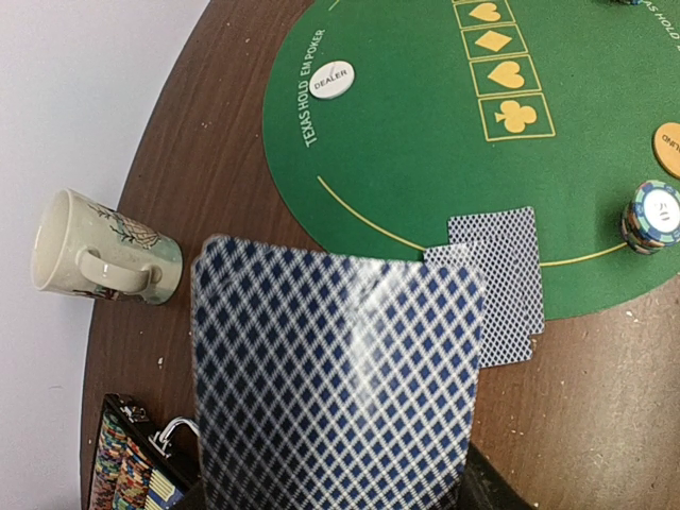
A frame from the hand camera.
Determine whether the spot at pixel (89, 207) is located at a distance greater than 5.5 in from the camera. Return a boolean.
True
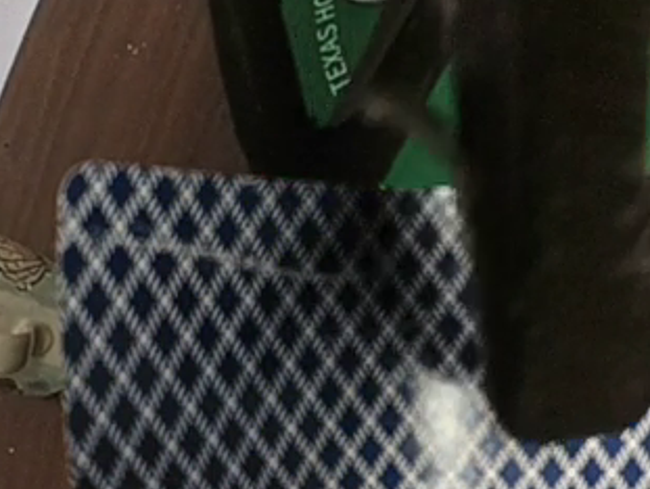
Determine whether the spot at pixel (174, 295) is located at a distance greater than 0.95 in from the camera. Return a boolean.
True
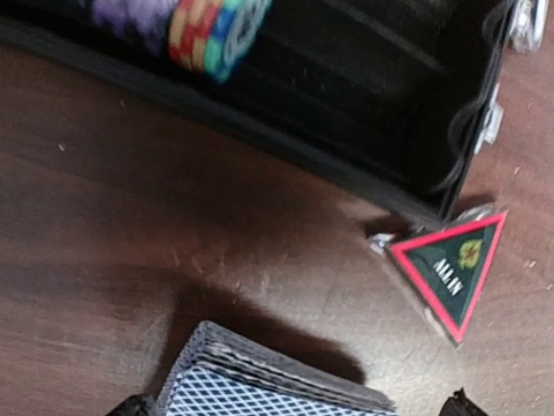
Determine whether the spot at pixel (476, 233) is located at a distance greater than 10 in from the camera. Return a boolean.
False
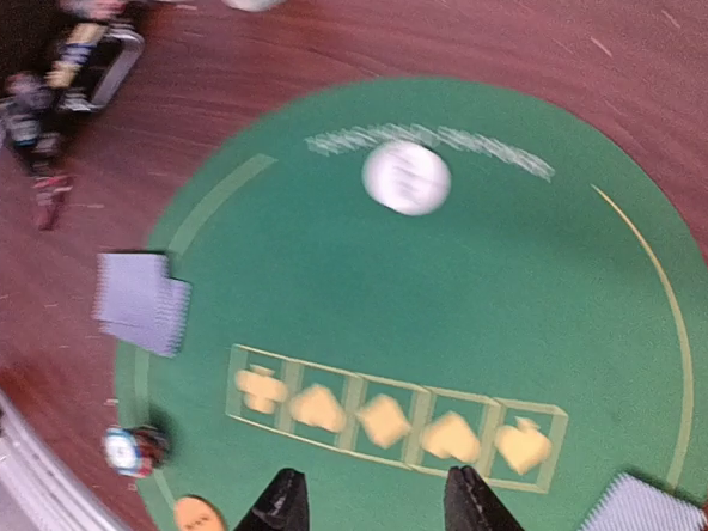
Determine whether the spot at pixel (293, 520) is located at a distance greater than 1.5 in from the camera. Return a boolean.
True
